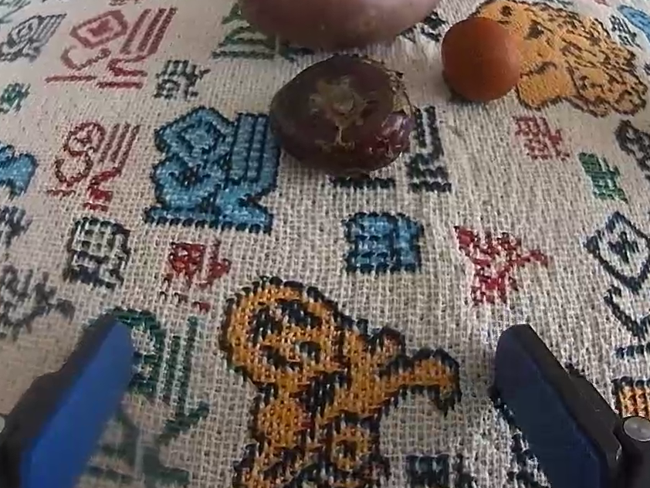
In a horizontally flipped copy of this photo, is the sweet potato to the left or right of the small orange fruit @ 480,59?
Answer:
right
Would a line sliding down from the top of the photo reach the dark brown fruit @ 342,113 before the sweet potato?
Answer:
no
Is the strip of image to the left of the small orange fruit @ 480,59 narrower than the strip to its right?
Answer:
no
If detections are sorted by top-left-origin y in ascending order, which comes first, the dark brown fruit @ 342,113 or the sweet potato?
Answer:
the sweet potato
